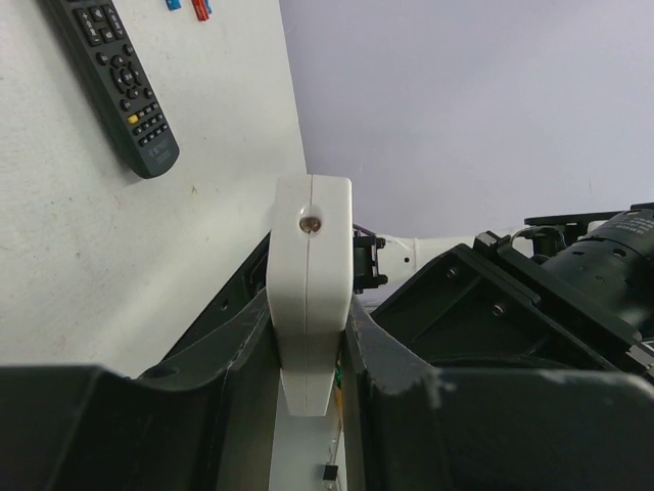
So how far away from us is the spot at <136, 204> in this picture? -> 29.5 centimetres
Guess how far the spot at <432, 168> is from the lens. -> 77.6 centimetres
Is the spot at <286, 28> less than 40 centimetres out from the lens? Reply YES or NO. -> NO
